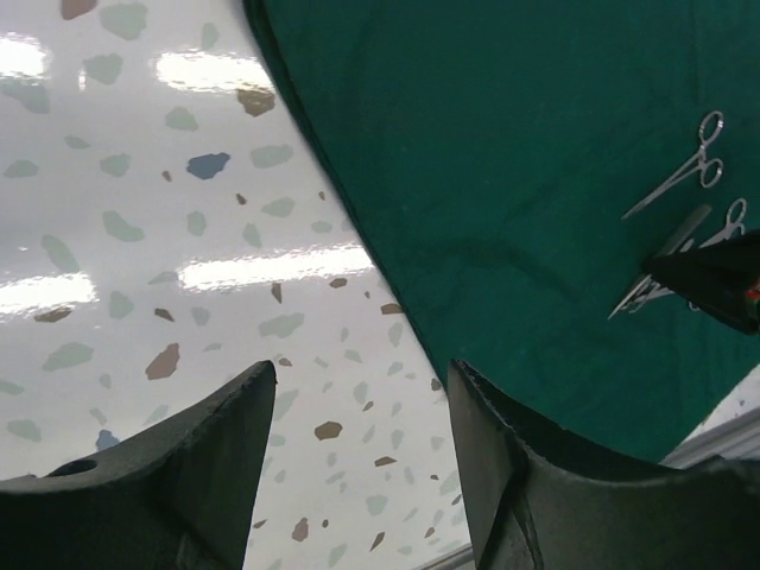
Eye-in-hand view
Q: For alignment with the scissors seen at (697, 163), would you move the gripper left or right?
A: right
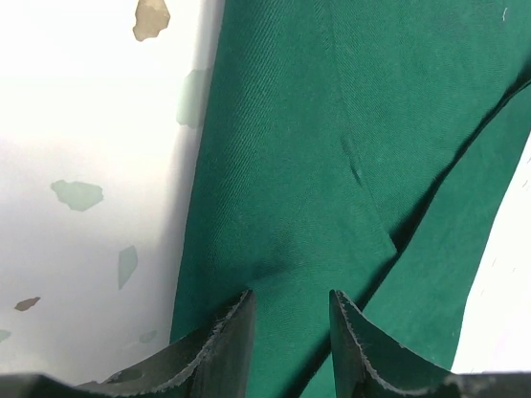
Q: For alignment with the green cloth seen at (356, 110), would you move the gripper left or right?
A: right
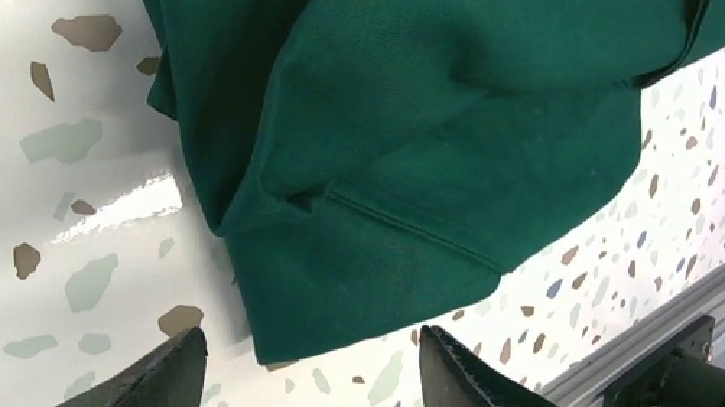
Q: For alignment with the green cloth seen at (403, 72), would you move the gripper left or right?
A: right
